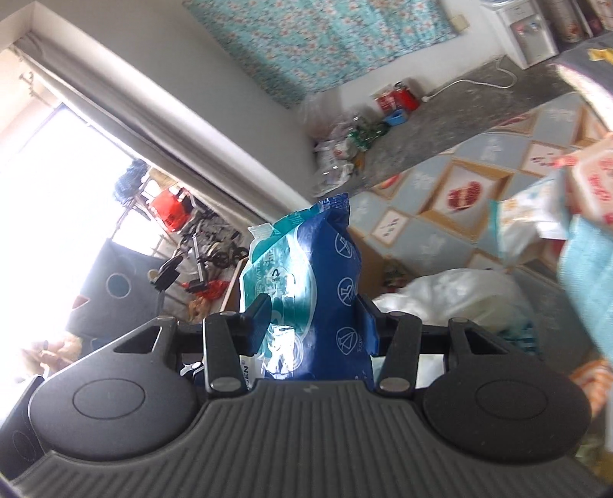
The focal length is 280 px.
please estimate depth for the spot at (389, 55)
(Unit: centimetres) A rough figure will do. 146 centimetres.
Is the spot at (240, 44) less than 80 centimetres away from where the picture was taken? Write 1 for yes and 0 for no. 0
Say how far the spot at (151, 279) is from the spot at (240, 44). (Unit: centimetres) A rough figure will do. 213 centimetres.
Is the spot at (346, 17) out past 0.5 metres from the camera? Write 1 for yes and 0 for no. 1
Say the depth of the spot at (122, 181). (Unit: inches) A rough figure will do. 78 inches.
